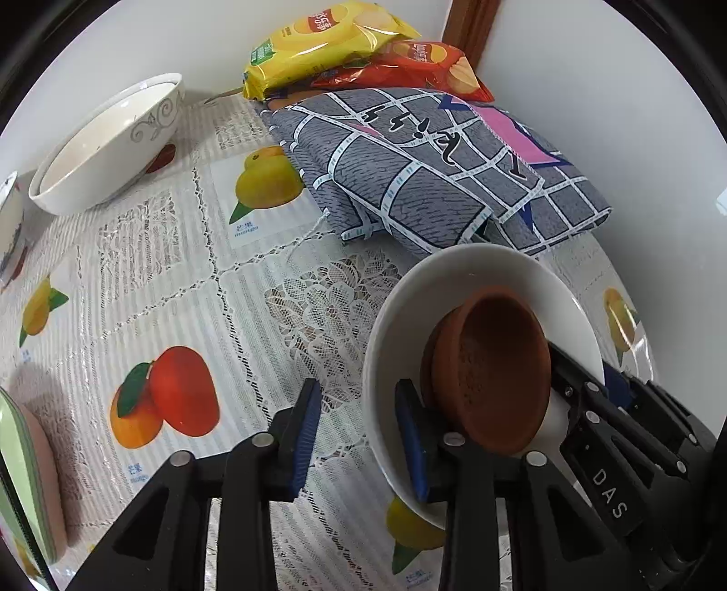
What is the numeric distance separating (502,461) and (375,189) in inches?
5.03

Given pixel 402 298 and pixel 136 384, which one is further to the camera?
pixel 136 384

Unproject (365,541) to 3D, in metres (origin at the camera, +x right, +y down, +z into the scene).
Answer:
(0.003, 0.118, 0.111)

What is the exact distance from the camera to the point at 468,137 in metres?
0.188

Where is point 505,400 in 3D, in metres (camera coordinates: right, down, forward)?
(0.069, 0.040, 0.114)

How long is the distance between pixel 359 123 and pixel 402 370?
0.564 ft

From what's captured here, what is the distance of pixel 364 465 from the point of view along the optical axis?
0.127 meters

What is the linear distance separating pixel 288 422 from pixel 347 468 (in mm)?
59

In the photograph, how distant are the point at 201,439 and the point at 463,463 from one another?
0.419 feet

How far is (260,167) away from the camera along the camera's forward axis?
183 mm

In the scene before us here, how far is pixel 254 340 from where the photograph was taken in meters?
0.143

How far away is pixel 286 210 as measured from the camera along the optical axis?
6.96 inches

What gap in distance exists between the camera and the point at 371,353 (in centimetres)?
8.8

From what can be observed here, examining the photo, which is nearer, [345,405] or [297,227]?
[345,405]

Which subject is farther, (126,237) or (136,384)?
(126,237)

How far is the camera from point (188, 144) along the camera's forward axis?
0.200 m

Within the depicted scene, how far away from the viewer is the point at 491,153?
0.615ft

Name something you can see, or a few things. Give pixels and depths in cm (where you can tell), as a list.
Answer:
- tablecloth (182,272): 15.1 cm
- large white bowl (109,146)
- stacked brown clay saucers (490,368): 11.9 cm
- folded grey checked cloth (430,168): 12.0 cm
